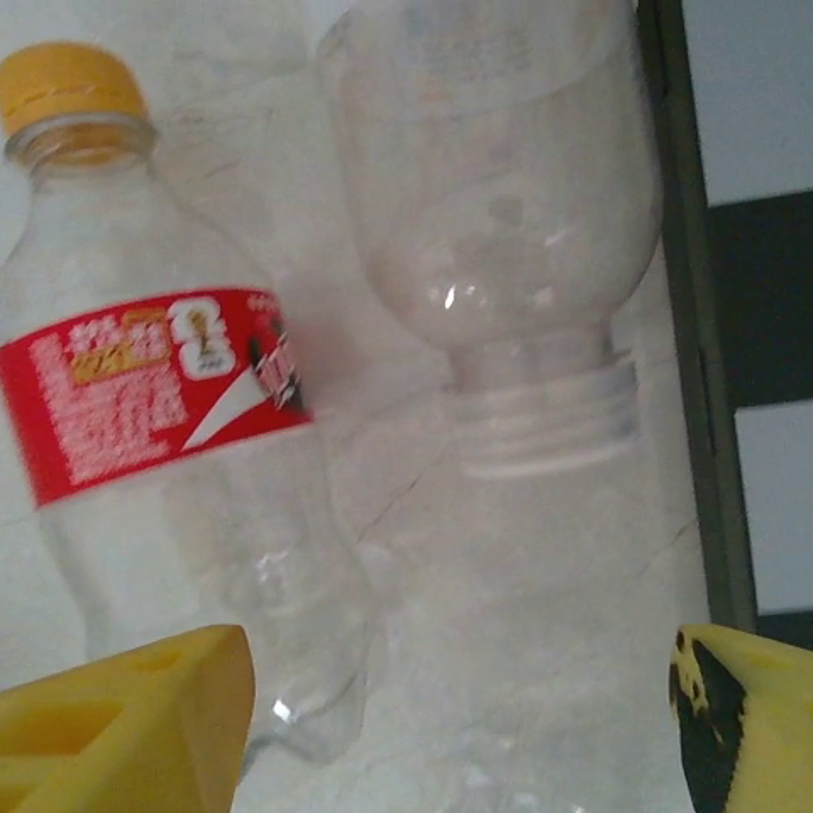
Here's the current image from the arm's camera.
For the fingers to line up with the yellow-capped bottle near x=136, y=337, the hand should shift six centimetres left.
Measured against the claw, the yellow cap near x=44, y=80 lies left.
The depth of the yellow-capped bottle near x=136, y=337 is twelve centimetres.
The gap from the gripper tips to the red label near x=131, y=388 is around eight centimetres.
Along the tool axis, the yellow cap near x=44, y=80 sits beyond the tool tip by nine centimetres.
